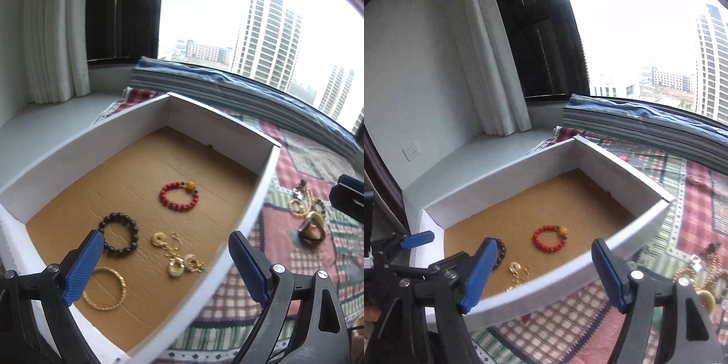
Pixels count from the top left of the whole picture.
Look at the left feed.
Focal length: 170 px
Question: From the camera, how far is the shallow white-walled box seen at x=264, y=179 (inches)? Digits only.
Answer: 9.9

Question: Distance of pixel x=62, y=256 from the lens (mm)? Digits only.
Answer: 212

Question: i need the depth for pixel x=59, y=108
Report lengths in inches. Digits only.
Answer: 21.8

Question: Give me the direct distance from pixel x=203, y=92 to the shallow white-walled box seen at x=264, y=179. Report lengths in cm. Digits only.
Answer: 49.6

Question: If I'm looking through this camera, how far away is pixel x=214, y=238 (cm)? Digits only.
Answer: 28.0

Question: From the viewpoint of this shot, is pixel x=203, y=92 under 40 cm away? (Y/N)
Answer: N.

